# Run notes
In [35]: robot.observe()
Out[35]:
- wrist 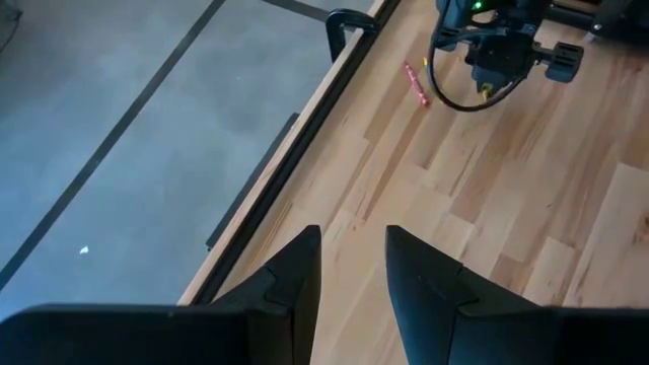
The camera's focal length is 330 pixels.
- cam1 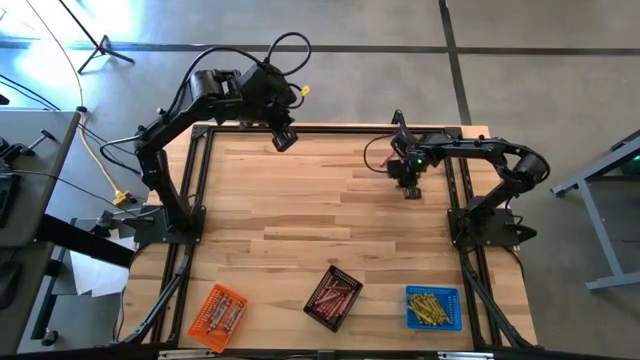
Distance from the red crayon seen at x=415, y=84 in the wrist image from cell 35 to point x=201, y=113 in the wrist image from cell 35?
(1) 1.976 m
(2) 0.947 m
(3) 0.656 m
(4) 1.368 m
4
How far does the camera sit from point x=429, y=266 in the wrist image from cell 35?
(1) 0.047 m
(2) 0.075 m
2
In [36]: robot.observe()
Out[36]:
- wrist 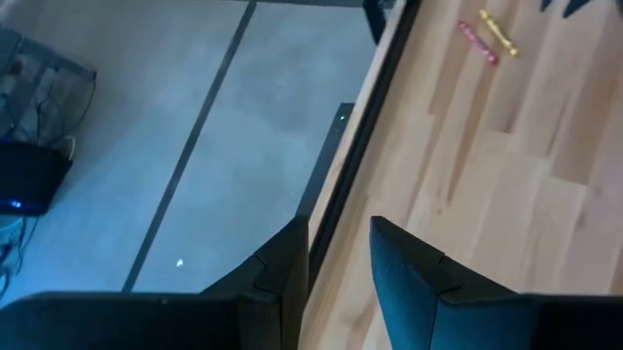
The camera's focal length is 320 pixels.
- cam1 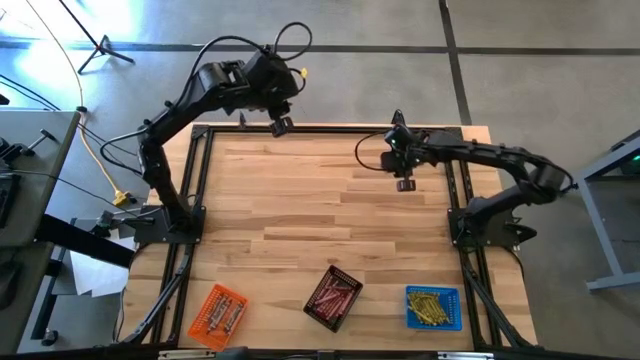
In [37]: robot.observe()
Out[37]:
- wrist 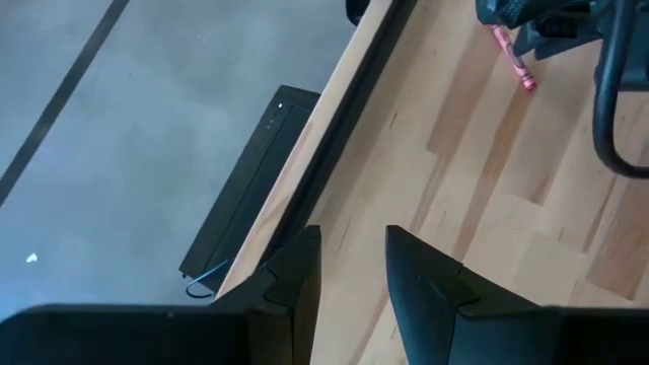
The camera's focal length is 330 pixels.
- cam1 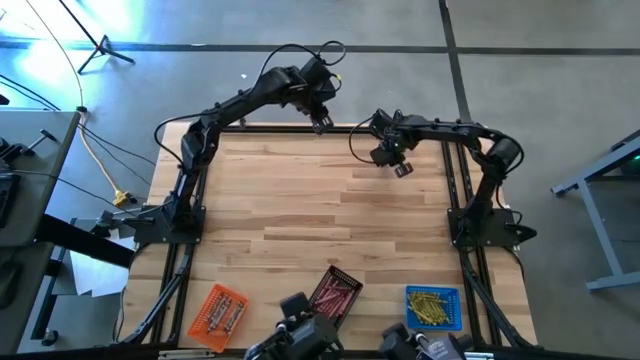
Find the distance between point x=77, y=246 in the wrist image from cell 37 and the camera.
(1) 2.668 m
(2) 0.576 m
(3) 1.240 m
3
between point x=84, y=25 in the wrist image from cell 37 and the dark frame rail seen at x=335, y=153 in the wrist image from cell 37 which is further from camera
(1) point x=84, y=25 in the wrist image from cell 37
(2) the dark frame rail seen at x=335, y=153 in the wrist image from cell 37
1
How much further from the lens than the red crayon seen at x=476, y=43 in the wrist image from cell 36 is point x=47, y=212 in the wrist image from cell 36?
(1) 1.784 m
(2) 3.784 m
1
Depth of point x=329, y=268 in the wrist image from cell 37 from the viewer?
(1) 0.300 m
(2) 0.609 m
1
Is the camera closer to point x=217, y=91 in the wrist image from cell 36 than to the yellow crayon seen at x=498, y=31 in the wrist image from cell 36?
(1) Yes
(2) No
2
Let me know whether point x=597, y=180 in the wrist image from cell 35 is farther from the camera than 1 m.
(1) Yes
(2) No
2
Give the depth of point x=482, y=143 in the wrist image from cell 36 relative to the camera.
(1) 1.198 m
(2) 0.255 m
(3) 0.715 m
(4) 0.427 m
4
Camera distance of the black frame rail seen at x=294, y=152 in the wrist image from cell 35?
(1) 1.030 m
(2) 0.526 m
2
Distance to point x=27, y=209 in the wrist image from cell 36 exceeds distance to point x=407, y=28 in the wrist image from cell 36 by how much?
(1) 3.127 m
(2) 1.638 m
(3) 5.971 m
2
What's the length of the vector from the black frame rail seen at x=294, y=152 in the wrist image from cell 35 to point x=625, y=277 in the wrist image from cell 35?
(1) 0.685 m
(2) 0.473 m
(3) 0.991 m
2
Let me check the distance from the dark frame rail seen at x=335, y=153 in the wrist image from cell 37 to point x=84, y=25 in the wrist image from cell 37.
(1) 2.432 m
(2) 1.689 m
2
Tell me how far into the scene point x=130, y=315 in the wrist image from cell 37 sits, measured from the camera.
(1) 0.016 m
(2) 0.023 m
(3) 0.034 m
3
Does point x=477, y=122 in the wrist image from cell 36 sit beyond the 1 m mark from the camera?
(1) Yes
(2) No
2
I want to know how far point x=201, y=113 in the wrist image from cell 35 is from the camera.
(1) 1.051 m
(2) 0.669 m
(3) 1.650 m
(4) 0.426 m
3
